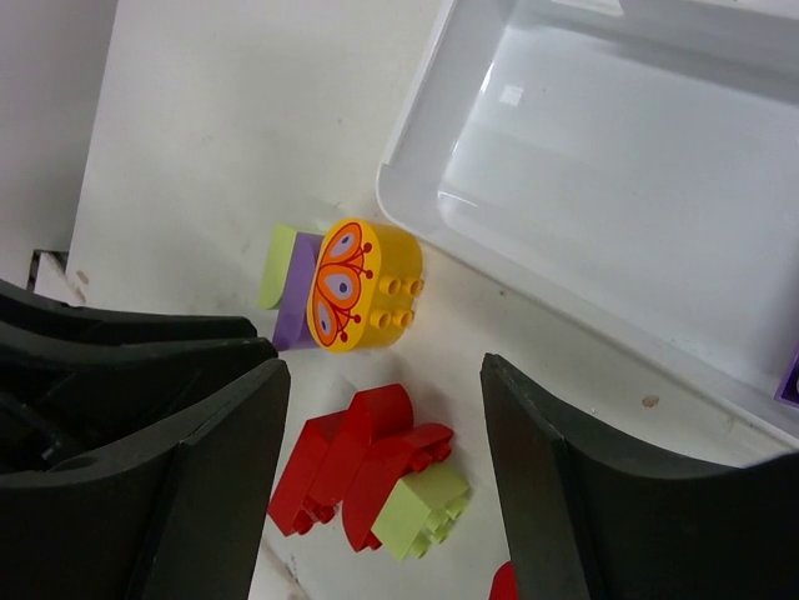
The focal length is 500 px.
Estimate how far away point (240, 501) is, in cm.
10.6
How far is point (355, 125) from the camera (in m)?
0.26
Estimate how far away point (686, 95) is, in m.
0.17
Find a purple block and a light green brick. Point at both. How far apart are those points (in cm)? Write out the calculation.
Purple block: pixel (292, 334), depth ≈ 24.7 cm
Light green brick: pixel (426, 503), depth ≈ 20.0 cm
Gap across the image ≈ 9.2 cm
Depth gap = 24.7 − 20.0 = 4.7 cm
Total distance = √(gap across the image² + depth gap²) = √(9.2² + 4.7²) = 10.3 cm
